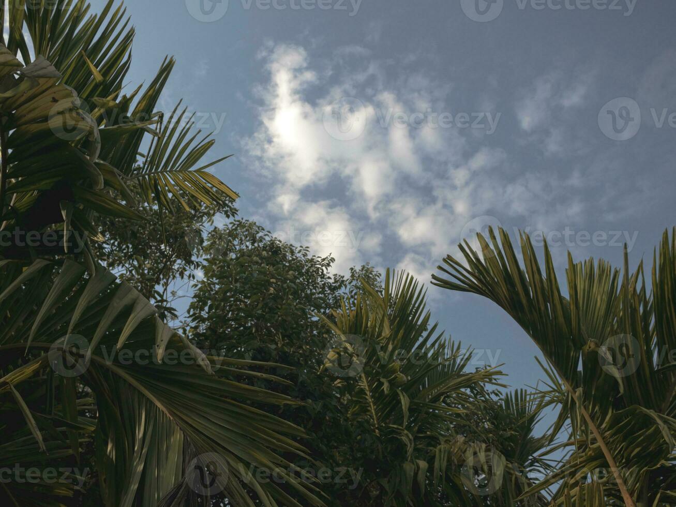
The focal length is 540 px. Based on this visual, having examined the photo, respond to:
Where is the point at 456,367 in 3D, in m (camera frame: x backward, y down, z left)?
(-4.21, 0.89, -0.93)

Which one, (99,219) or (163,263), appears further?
(163,263)

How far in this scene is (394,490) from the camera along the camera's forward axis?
3.13 metres

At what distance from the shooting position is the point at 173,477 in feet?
5.26

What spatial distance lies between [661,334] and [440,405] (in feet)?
4.81

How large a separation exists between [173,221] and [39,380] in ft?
12.8

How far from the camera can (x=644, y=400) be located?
2367 millimetres

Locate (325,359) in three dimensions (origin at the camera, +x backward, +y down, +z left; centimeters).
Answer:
(-380, 75, 9)

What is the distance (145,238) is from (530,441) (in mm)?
4405

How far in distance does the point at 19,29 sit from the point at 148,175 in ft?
2.89

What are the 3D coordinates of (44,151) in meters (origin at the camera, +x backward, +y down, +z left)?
(-1.74, -0.33, 0.95)

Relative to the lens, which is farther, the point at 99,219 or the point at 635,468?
the point at 99,219

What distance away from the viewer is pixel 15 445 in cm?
219

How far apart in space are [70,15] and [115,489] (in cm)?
201

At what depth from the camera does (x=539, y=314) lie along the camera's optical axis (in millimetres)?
2527

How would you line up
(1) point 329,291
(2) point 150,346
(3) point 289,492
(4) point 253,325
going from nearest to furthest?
(2) point 150,346, (3) point 289,492, (4) point 253,325, (1) point 329,291

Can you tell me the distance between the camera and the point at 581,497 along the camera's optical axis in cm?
182

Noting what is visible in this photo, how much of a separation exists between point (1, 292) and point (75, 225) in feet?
1.13

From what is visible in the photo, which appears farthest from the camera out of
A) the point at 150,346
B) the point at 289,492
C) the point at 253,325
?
the point at 253,325

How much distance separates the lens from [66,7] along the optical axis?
2.37 meters

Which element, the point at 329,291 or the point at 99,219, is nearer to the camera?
the point at 99,219

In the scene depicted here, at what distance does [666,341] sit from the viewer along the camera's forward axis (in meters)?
2.34

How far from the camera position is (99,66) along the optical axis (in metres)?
2.40
